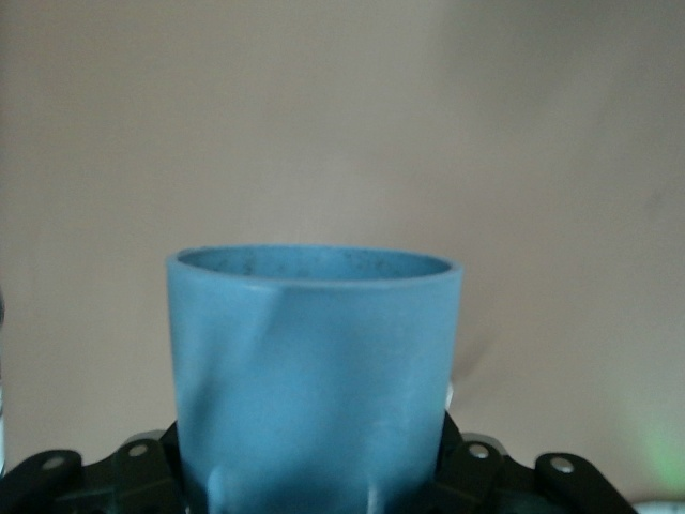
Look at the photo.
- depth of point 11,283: 0.584 metres
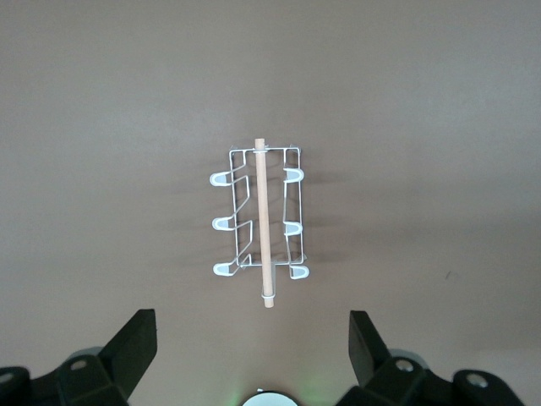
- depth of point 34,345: 0.711 metres
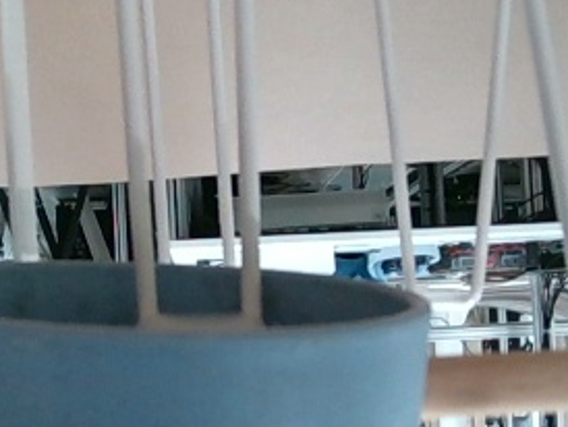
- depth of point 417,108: 0.649 metres
